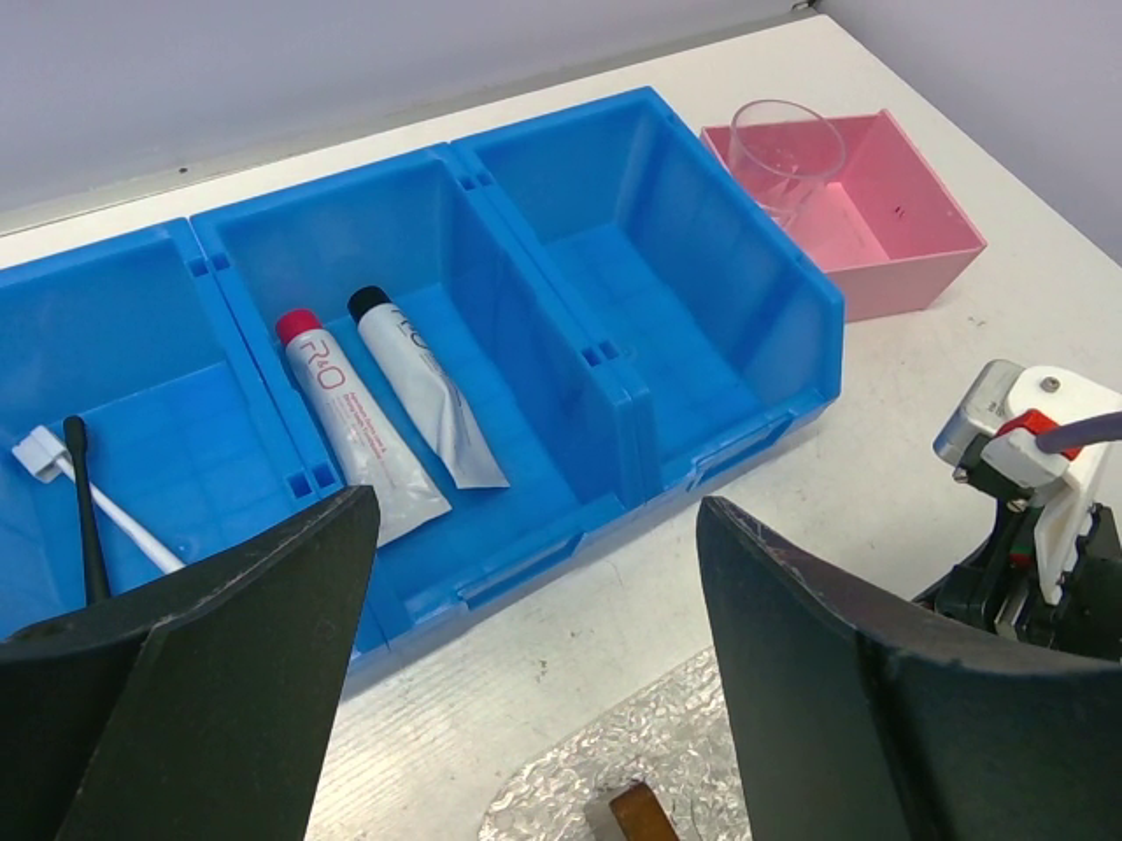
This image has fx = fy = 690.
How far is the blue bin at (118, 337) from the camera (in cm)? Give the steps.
Real size ≈ 14.5 cm
Edge pixels: (36, 261), (140, 521)
Size in the image = √((140 − 36)² + (521 − 261)²) = 280 px
Depth = focal length × real size ÷ size in the image = 690 × 14.5 ÷ 280 = 35.7 cm
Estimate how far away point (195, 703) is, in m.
0.078
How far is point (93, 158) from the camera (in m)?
0.502
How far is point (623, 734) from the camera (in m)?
0.368
